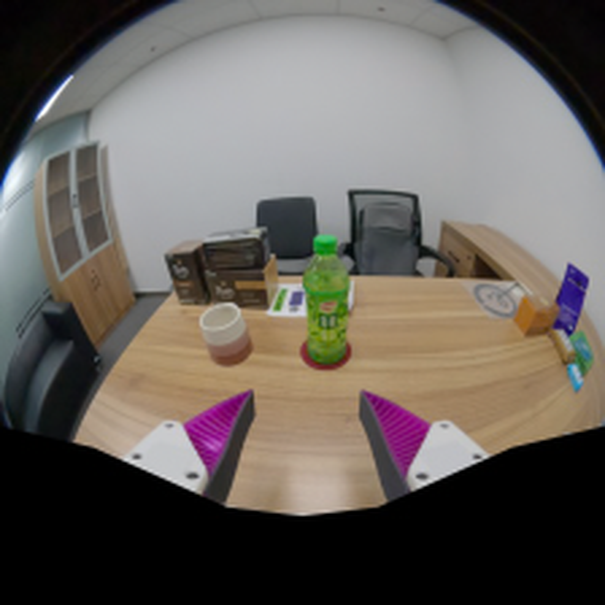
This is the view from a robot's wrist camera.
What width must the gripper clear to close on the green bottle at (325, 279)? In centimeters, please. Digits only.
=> 5.5
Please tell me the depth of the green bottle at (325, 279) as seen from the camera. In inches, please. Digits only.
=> 12.0
